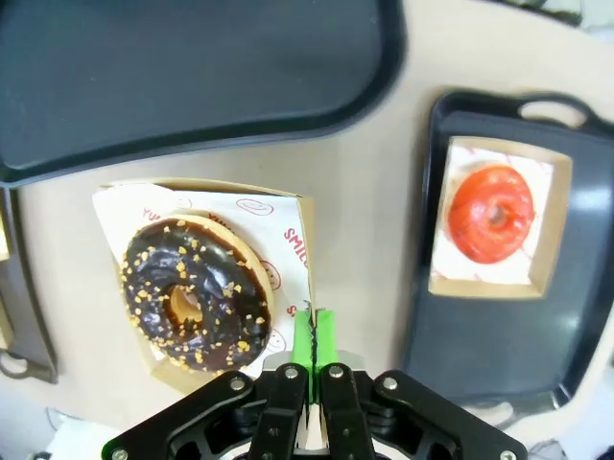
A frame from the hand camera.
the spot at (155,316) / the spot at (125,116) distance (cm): 24.5
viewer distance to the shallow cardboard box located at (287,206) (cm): 14.2
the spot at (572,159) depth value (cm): 29.1
